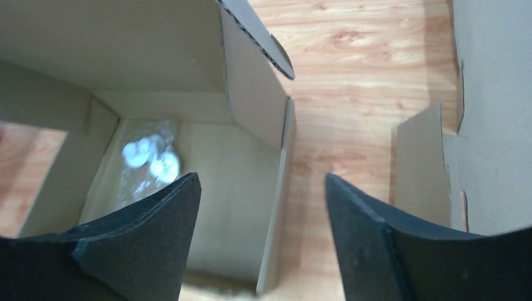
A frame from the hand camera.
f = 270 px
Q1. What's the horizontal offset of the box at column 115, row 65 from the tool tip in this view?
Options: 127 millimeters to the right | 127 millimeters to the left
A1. 127 millimeters to the left

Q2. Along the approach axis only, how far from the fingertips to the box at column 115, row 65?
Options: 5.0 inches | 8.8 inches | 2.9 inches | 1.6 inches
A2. 5.0 inches

